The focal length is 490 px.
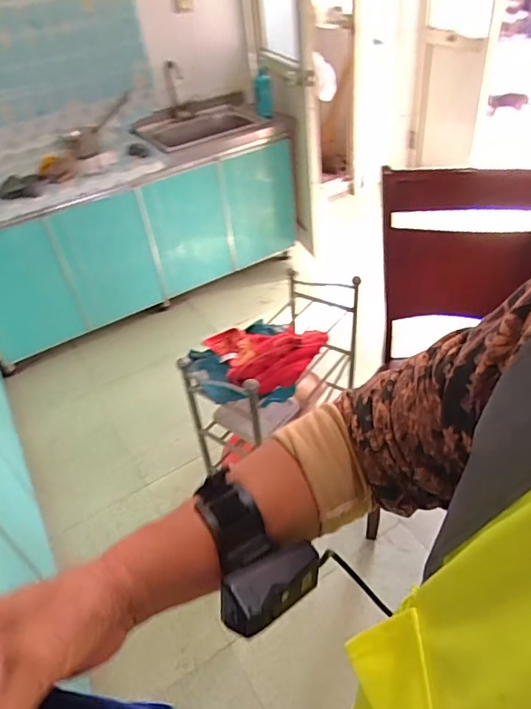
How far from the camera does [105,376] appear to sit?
2.41m

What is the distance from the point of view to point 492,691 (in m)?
0.18

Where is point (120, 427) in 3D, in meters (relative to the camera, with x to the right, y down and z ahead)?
(-0.601, 0.303, 2.039)

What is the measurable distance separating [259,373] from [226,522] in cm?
92.1

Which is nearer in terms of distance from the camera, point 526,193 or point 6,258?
point 526,193

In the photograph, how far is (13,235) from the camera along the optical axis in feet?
6.46

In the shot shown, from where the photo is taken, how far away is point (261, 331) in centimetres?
142.5

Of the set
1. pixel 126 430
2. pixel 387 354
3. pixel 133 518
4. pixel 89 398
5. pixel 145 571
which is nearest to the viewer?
pixel 145 571

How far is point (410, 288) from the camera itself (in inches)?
52.42

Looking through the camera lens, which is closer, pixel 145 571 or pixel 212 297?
pixel 145 571

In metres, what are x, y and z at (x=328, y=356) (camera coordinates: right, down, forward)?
(0.203, 0.007, 1.576)

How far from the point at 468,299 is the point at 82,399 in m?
1.74

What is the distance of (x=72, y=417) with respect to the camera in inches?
86.60

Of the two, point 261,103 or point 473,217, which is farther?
point 261,103

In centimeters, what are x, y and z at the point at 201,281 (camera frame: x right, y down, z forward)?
(-35.9, -40.9, 275.6)

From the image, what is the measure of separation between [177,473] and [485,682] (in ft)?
5.54

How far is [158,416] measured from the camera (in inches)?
79.00

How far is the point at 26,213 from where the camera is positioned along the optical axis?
6.355 ft

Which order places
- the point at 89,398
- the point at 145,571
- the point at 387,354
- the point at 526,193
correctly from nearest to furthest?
the point at 145,571
the point at 526,193
the point at 387,354
the point at 89,398

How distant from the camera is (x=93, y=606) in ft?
0.87

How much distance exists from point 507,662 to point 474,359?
0.14 m

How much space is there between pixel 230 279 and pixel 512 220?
1.81 meters

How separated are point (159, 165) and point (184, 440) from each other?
1252 millimetres
